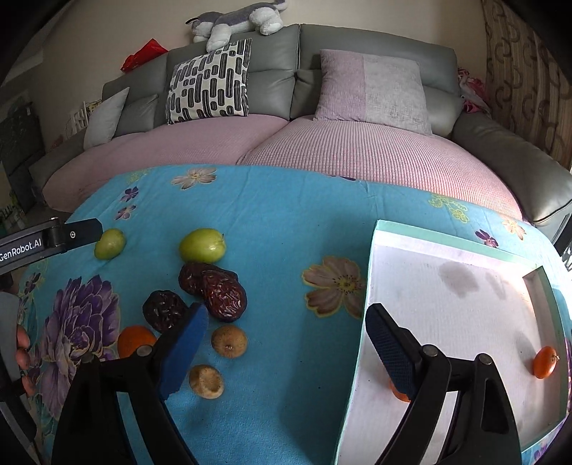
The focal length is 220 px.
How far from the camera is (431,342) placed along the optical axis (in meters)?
0.140

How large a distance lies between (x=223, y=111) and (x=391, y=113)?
1.966ft

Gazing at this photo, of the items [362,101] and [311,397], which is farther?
[362,101]

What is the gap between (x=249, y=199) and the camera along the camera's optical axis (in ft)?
0.966

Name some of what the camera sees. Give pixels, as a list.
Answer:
- teal-rimmed white box (372,268)

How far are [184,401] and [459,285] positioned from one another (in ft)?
0.906

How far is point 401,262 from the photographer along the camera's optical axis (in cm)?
20.4

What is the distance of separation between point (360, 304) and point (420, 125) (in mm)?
672

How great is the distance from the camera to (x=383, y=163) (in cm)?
37.9

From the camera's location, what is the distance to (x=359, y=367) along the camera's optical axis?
136 millimetres

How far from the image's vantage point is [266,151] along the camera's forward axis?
1.481ft

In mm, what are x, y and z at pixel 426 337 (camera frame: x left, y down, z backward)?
(-119, 77, -144)

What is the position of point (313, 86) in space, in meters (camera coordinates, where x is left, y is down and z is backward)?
(-0.116, -0.643, -0.710)

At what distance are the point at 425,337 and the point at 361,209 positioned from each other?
0.179m

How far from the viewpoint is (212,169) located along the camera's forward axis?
0.372 metres

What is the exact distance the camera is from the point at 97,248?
211mm

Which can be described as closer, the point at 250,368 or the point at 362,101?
the point at 250,368

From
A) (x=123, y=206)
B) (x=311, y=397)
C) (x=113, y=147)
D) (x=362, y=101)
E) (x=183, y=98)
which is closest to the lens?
(x=311, y=397)
